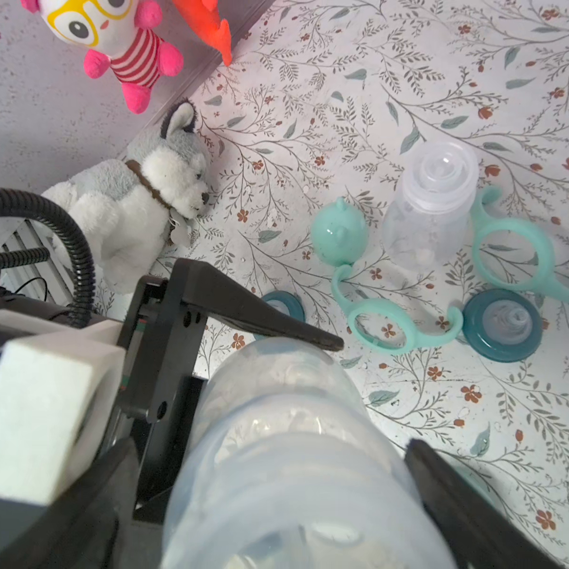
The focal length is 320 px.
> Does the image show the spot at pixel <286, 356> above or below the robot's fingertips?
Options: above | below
above
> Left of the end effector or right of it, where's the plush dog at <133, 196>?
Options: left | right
left
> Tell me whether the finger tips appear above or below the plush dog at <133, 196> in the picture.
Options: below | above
below
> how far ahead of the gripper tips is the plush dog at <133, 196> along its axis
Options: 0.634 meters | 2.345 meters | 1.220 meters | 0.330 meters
0.330 meters
